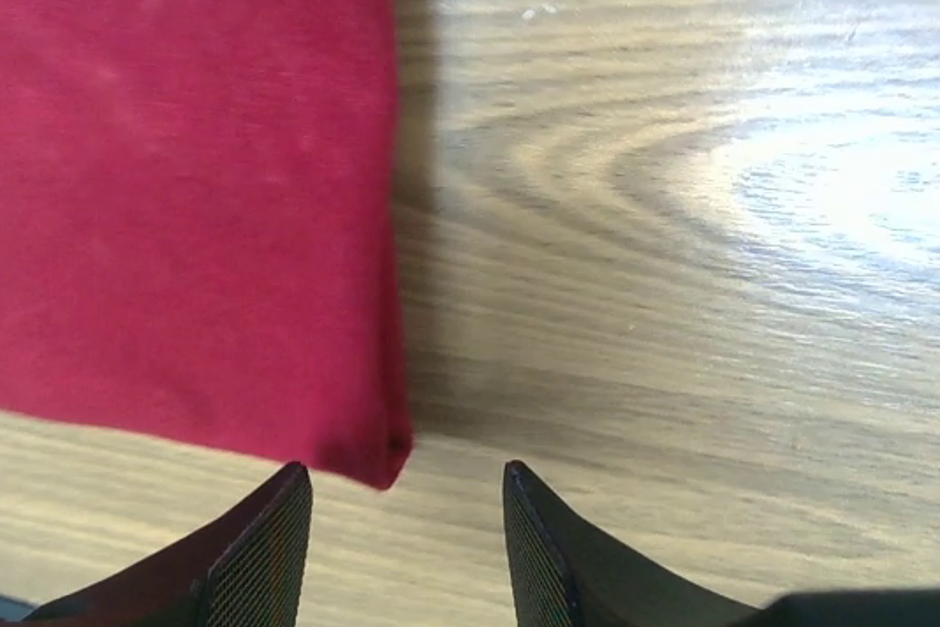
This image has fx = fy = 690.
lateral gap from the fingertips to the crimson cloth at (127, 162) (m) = left 0.05
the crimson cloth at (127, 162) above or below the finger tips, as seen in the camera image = above
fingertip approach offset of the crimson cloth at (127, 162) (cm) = 4
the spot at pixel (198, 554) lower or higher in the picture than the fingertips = lower
